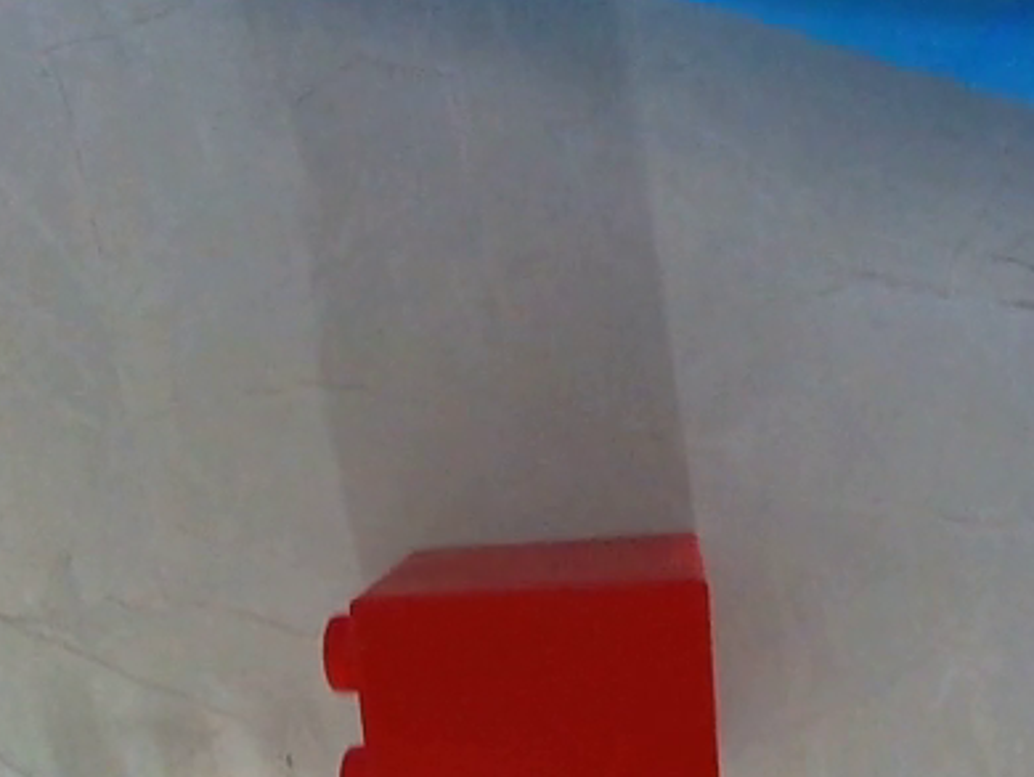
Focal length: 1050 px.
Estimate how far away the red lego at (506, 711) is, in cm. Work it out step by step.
Actual size ~ 3.8 cm
Edge pixels: (362, 721), (714, 698)
Size in pixels = sqrt((714 - 362)**2 + (721 - 698)**2) = 353 px
Distance from the camera = focal length * actual size / size in pixels = 1050 * 3.8 / 353 = 11.3 cm
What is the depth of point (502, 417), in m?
0.138
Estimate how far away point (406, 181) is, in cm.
13.4
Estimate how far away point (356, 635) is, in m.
0.113
